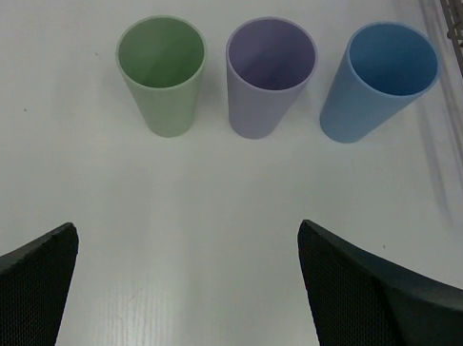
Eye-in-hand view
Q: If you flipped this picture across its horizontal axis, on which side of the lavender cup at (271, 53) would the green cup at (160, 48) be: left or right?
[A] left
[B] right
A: A
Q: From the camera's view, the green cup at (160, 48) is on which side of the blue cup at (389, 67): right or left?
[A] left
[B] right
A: A
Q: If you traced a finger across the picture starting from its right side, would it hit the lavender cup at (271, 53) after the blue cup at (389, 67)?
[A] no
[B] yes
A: B
